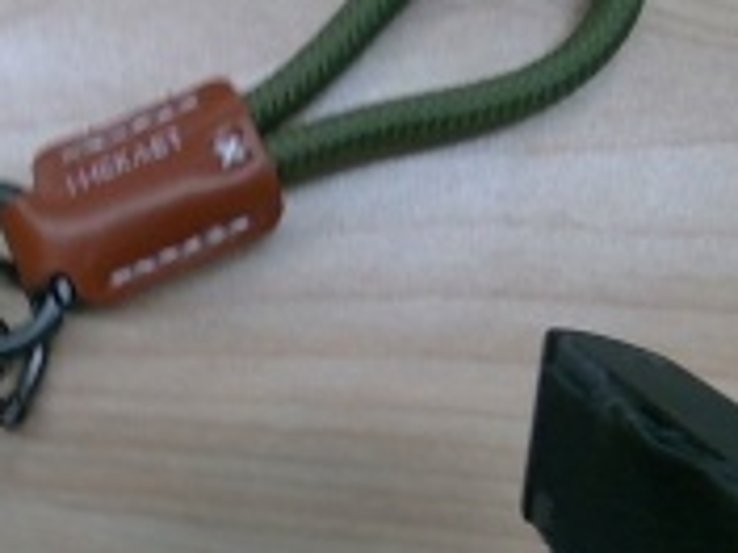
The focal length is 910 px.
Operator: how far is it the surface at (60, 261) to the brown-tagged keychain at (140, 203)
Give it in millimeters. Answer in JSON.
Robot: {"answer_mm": 14}
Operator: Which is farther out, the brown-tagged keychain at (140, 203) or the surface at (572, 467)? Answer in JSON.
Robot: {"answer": "brown-tagged keychain at (140, 203)"}
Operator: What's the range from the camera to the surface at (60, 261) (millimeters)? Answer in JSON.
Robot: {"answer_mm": 124}
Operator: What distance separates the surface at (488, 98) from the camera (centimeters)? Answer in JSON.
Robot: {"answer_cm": 14.3}
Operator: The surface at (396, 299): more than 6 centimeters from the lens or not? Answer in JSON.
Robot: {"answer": true}
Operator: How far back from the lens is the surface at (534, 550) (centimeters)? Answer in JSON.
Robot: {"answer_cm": 14.7}
